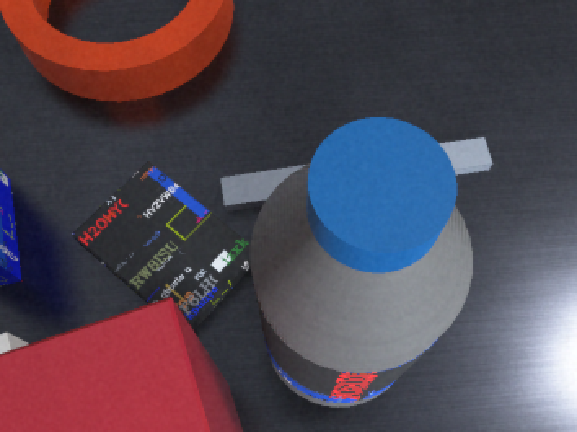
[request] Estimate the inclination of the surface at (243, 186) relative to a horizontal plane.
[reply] 0°.
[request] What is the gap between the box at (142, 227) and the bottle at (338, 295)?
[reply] 1.5 cm.
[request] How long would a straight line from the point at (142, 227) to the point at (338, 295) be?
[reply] 13.9 cm.
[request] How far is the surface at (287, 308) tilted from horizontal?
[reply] 60°.
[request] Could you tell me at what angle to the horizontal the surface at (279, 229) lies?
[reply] 60°.
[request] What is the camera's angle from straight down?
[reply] 22°.
